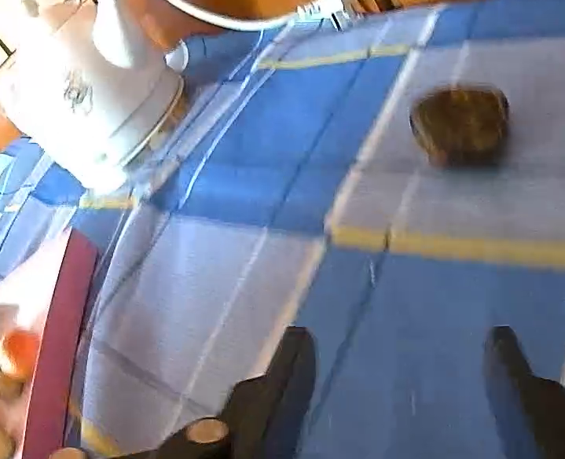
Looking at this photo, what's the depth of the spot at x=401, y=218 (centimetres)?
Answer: 22.8 centimetres.
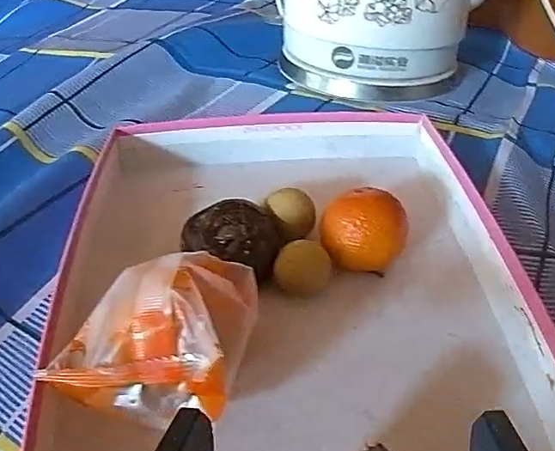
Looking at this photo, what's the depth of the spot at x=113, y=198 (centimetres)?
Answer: 27.8 centimetres.
